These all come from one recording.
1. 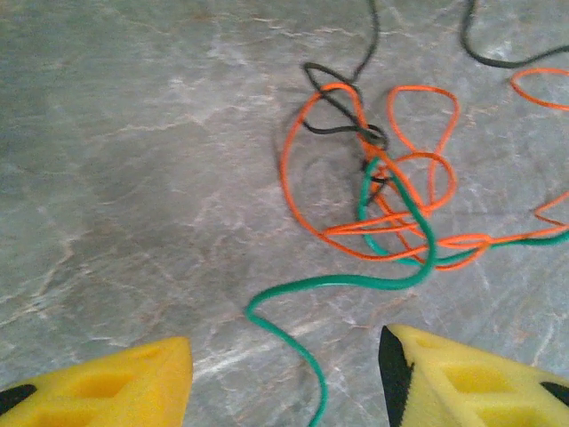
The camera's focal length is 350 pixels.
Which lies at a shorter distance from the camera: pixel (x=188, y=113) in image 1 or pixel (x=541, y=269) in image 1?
pixel (x=188, y=113) in image 1
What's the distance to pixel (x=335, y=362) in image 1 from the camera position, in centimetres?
15.8 cm
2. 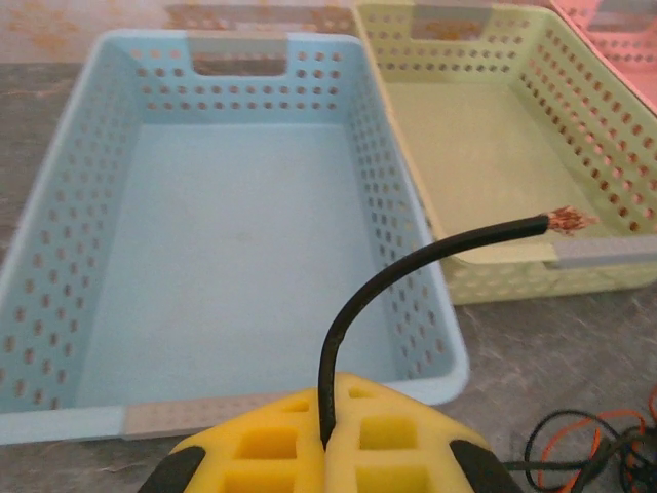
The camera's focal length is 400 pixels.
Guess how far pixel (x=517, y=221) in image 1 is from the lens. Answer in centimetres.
19.8 cm
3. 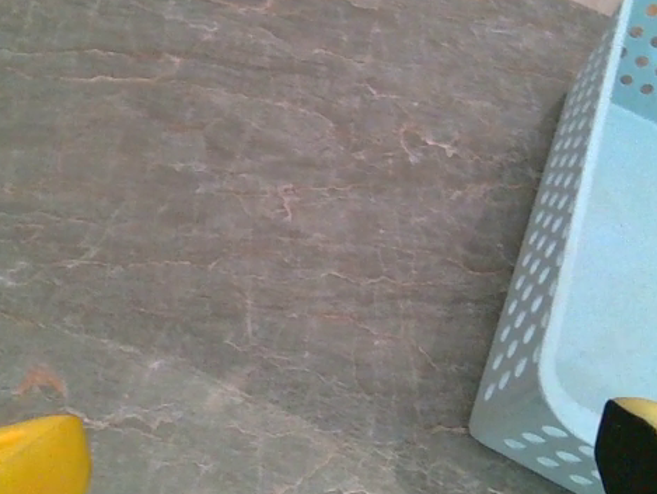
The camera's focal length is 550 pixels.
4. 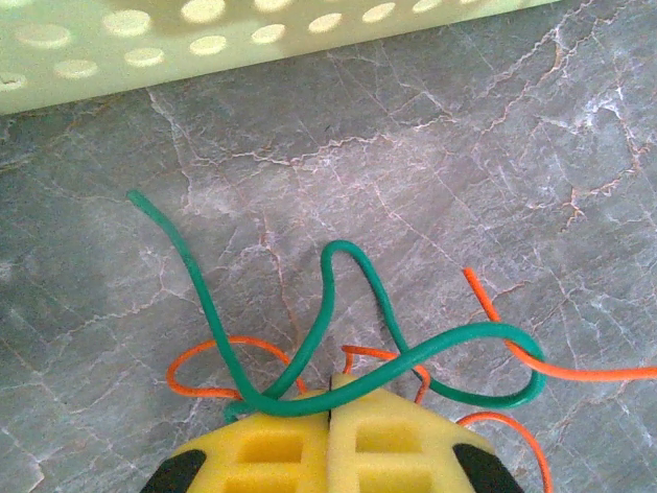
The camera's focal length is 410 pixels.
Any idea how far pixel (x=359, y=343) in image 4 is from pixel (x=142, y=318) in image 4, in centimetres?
6.4 cm
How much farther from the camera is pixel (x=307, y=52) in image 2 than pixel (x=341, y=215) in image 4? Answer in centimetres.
20.6 cm
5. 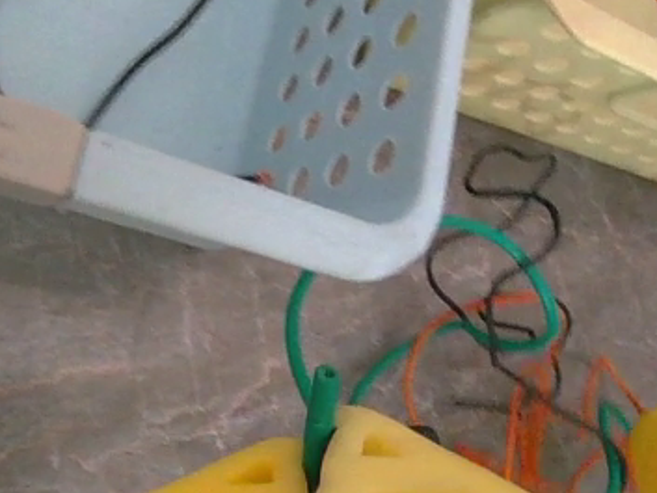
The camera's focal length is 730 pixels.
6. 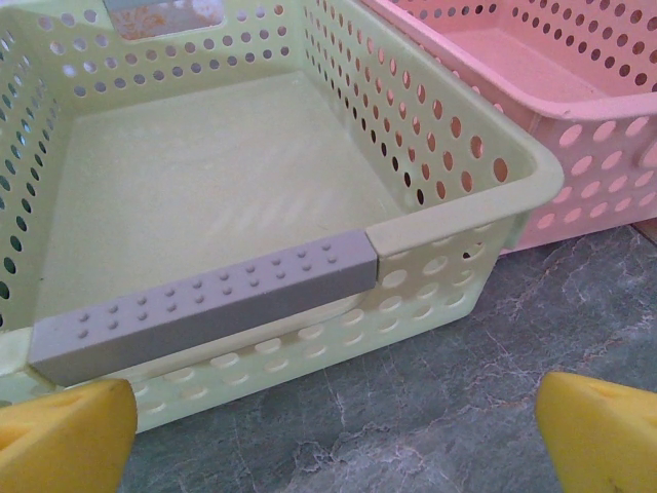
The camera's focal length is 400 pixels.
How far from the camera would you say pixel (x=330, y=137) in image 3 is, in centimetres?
32.0 cm
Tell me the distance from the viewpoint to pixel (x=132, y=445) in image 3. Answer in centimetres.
22.2 cm
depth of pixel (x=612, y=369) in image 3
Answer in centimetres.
27.4 cm
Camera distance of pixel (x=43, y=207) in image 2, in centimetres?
21.3 cm
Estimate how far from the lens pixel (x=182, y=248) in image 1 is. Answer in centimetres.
12.6 cm
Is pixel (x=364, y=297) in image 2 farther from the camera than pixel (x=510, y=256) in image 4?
no
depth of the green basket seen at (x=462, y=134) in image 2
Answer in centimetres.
39.6 cm
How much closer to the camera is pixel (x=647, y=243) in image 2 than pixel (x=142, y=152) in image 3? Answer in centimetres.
6.4 cm
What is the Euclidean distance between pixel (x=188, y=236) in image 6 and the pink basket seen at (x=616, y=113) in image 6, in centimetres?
19.6 cm
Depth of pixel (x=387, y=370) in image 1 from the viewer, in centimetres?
8.0 cm
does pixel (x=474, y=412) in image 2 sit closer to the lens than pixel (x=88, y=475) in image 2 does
no
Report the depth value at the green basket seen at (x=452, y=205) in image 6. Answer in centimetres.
10.8 cm
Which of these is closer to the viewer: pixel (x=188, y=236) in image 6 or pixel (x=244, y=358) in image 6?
pixel (x=244, y=358) in image 6
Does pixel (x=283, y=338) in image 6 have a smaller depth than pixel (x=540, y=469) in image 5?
yes
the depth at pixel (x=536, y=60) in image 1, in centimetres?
19.0 cm
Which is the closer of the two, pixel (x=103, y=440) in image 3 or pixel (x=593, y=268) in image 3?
pixel (x=103, y=440) in image 3
